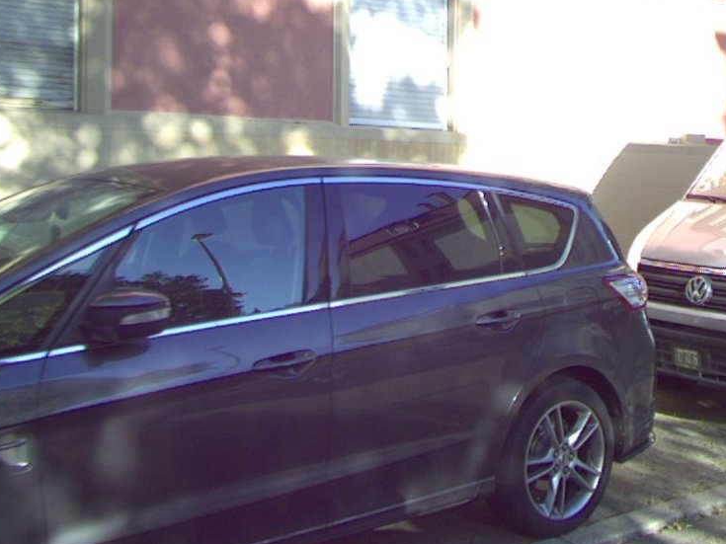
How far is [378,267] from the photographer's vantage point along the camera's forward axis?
3.83m

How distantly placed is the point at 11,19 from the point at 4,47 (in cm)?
20

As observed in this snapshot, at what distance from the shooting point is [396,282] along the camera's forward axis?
4082mm

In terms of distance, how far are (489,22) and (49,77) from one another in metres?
4.11

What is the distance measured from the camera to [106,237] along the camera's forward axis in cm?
329

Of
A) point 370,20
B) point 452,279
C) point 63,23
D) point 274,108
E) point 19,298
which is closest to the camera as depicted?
point 19,298

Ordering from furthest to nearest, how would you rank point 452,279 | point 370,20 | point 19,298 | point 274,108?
point 370,20
point 274,108
point 452,279
point 19,298

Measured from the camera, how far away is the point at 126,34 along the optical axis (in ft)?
23.4

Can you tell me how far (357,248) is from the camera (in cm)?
400

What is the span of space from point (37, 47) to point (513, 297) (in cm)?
432

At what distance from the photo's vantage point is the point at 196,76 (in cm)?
749

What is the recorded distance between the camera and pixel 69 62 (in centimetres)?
705

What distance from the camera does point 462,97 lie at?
895 cm

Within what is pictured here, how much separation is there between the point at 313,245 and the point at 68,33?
160 inches

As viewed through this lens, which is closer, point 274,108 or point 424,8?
point 274,108

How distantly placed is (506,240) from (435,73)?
4.96 meters

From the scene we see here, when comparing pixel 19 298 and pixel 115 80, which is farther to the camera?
pixel 115 80

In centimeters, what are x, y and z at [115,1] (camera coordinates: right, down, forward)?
(-180, -189, 706)

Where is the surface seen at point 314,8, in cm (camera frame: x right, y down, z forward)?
(-40, -211, 799)

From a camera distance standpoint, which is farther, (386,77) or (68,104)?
(386,77)

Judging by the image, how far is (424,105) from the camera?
29.1ft

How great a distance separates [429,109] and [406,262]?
206 inches

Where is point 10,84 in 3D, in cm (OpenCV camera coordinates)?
(-246, -126, 686)
